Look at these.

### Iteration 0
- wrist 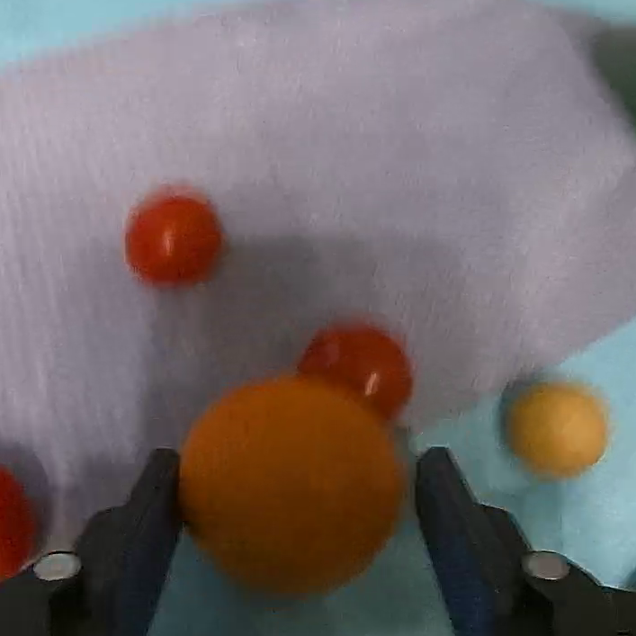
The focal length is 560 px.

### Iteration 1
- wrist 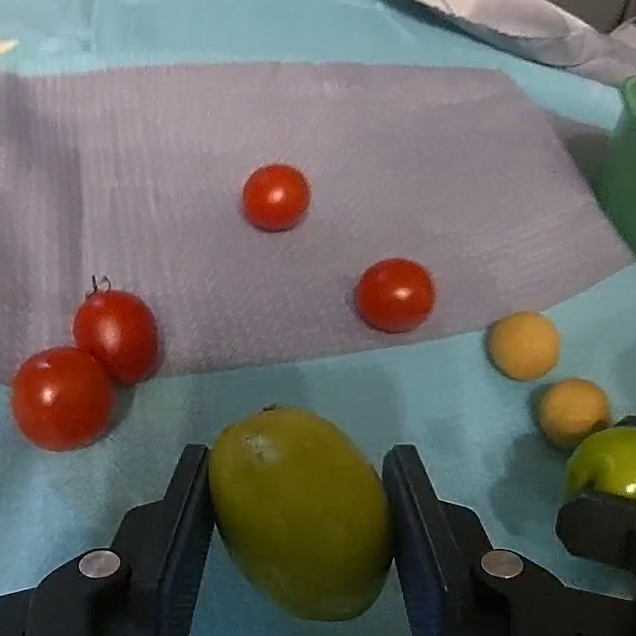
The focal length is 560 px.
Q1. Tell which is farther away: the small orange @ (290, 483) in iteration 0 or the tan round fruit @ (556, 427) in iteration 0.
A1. The tan round fruit, it's more distant.

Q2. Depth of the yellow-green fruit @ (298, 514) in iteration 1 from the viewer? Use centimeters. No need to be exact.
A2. Estimated at 9 cm.

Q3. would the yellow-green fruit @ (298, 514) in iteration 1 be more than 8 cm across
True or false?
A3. false

